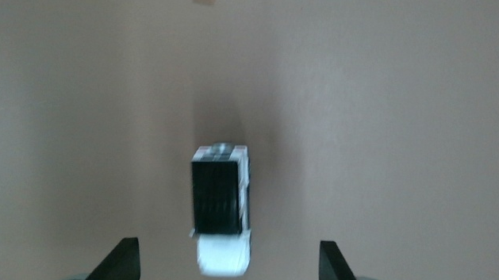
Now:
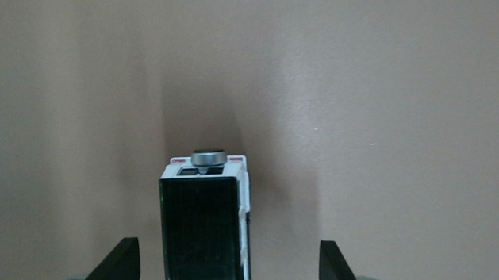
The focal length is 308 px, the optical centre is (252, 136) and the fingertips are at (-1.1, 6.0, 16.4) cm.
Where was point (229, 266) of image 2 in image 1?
[232, 215]
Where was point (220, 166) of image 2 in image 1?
[229, 153]
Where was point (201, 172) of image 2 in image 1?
[216, 157]
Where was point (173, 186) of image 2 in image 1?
[198, 166]
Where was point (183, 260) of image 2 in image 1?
[203, 212]
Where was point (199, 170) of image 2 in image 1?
[215, 155]
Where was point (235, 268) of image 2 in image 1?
[236, 217]
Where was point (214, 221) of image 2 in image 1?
[223, 190]
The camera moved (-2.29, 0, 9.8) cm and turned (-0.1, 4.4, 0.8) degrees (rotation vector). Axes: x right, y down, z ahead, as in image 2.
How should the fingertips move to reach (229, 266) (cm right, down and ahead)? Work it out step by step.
Match in image 1: (232, 215)
Lens distortion: small
Corrected for the turn = (232, 215) rotated by (0.1, -4.4, -0.8) degrees = (209, 215)
Shift in y = 215 - 266 = -51 px
Pixels from centre = 215 - 136 = 79 px
Depth = (focal length · move down - pixels from centre · move ahead) / shift = (308 · 0 - 79 · 9.8) / (-51) = (0 - 774.2) / (-51) = -774.2 / (-51) = 15.2 cm
Right of the camera = (x - centre x) · depth / focal length = (229 - 252) · 15.2 / 308 = -1.1 cm
Down from the camera = (y - centre y) · depth / focal length = (266 - 136) · 15.2 / 308 = 6.4 cm
From the fingertips = (right, down, depth) - fingertips = (-1.1, 6.4, 15.2) - (-1.1, 6.0, 16.4) = (0.0, 0.4, -1.2) cm
Between the fingers? yes
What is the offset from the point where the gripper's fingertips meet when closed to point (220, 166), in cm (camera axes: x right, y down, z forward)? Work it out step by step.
Match in image 1: (229, 153)
Lens distortion: small
Corrected for the turn = (229, 153) rotated by (0.1, -4.4, -0.8) degrees = (205, 153)
Shift in x = 205 - 220 = -15 px
Pixels from centre = 205 - 252 = -47 px
Depth = (focal length · move right - pixels from centre · move ahead) / shift = (308 · (-2.29) - (-47) · 9.8) / (-15) = (-705.32 - (-460.6)) / (-15) = -244.72 / (-15) = 16.3 cm
Right of the camera = (x - centre x) · depth / focal length = (220 - 252) · 16.3 / 308 = -1.7 cm
Down from the camera = (y - centre y) · depth / focal length = (166 - 136) · 16.3 / 308 = 1.6 cm
From the fingertips = (right, down, depth) - fingertips = (-1.7, 1.6, 16.3) - (-1.1, 6.0, 16.4) = (-0.6, -4.4, -0.1) cm
Between the fingers? no
